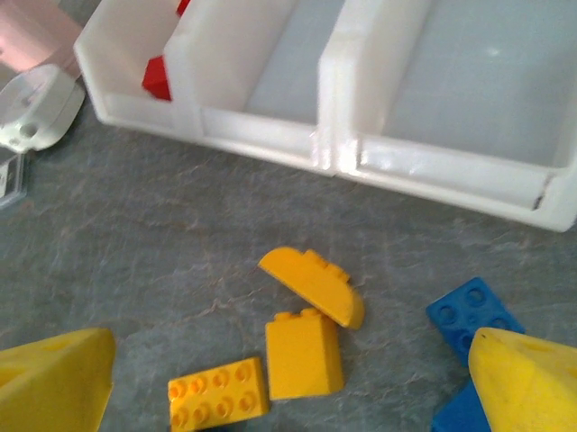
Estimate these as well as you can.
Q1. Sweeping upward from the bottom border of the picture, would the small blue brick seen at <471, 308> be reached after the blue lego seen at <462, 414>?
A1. yes

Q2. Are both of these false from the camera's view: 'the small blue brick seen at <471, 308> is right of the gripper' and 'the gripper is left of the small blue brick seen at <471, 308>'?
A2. no

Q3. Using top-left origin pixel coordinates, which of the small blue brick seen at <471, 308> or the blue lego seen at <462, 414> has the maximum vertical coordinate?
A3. the blue lego

